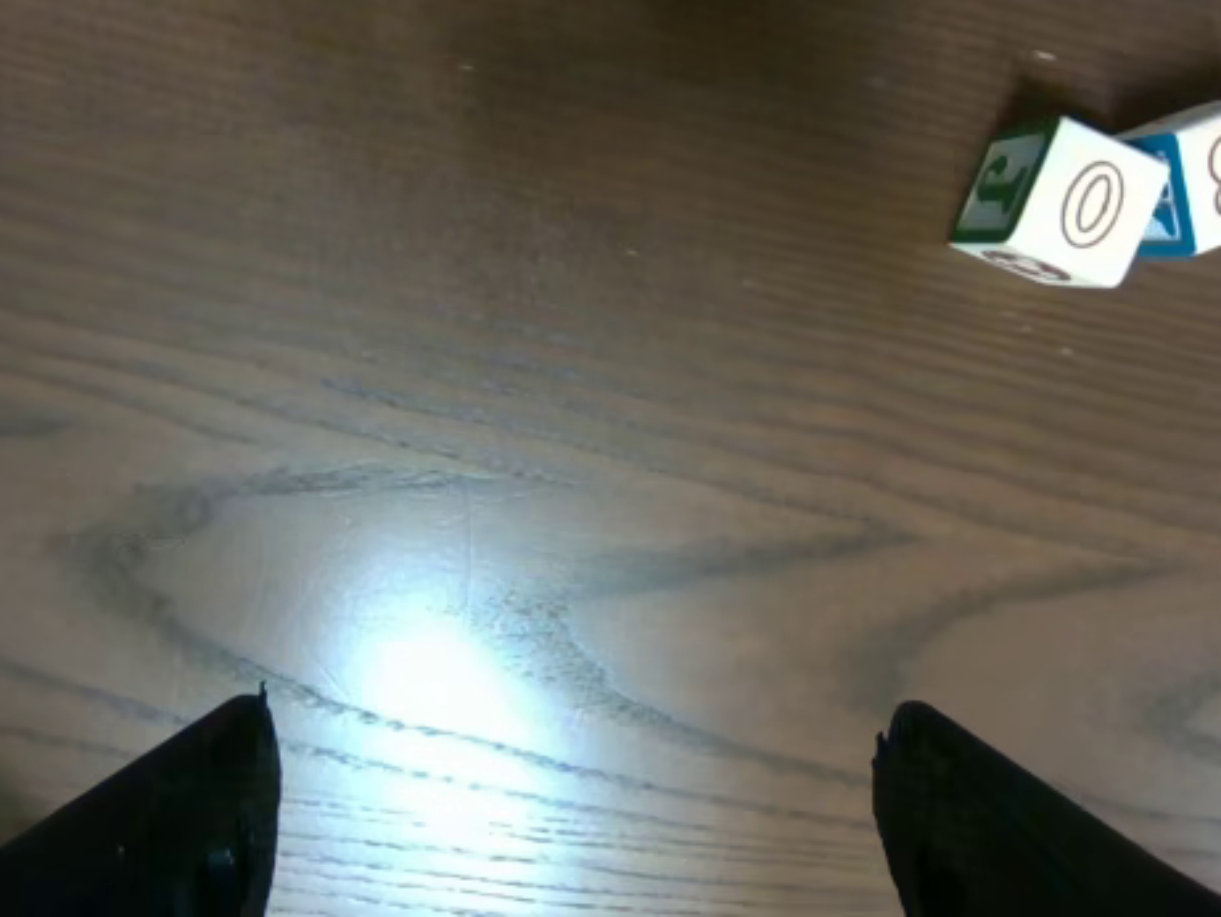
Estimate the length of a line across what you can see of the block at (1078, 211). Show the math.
Actual size ≈ 3.9 cm
Endpoints: (979, 170), (1140, 237)
Size in the image = √((1140 - 979)² + (237 - 170)²) = 174 px
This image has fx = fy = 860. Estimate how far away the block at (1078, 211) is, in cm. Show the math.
Distance from the camera = focal length · actual size / size in the image = 860 · 3.9 / 174 = 19.3 cm
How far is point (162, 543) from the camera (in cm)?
21.7
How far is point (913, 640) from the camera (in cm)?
24.4
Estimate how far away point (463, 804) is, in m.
0.241
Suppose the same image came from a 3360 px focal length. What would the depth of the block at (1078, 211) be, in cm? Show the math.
Distance from the camera = focal length · actual size / size in the image = 3360 · 3.9 / 174 = 75.3 cm
